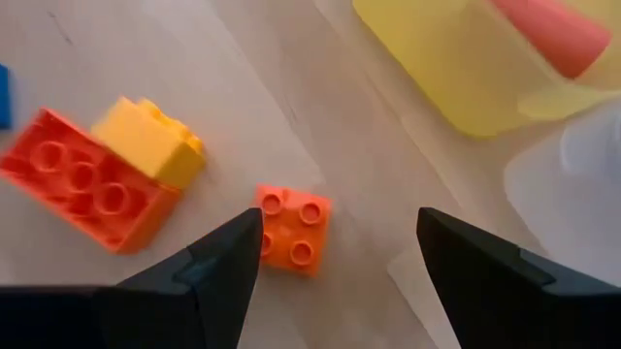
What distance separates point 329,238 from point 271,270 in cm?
3.0

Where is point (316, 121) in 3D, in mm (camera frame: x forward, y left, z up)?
(157, -3, 26)

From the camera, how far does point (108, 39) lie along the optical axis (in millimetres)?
163

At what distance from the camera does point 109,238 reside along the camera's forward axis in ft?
0.403

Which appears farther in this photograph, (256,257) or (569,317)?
(256,257)

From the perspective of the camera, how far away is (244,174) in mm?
151

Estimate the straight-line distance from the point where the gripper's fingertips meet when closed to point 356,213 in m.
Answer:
0.041

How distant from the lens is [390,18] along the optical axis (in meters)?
0.160

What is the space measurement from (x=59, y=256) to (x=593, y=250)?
0.247 metres

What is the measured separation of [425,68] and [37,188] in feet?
0.595

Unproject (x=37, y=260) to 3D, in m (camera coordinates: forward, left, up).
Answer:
(0.139, 0.121, -0.038)

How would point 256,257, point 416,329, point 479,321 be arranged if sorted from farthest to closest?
point 416,329 > point 256,257 > point 479,321

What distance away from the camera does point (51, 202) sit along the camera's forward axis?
12.4cm

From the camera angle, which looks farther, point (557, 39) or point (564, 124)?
point (564, 124)

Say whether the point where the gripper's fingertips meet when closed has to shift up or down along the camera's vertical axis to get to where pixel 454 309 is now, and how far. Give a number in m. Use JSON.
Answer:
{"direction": "down", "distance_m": 0.019}

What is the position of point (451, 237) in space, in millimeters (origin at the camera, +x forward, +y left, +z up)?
(86, -39, -18)

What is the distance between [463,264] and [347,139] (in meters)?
0.088

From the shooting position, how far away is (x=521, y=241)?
0.148 metres

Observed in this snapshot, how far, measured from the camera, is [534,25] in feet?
0.460

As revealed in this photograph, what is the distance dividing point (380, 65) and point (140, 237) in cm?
14.1

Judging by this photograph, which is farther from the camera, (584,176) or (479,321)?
(584,176)

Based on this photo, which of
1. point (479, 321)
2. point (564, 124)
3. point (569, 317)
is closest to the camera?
point (569, 317)

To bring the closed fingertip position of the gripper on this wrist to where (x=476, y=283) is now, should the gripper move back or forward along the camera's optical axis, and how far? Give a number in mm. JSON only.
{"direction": "back", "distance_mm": 33}

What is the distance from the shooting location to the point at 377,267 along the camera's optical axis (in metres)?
0.144

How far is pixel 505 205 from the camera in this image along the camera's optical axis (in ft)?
0.498

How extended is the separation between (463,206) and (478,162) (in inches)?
0.96

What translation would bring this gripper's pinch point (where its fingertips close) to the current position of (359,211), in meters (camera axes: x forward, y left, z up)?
(0.040, -0.013, 0.001)
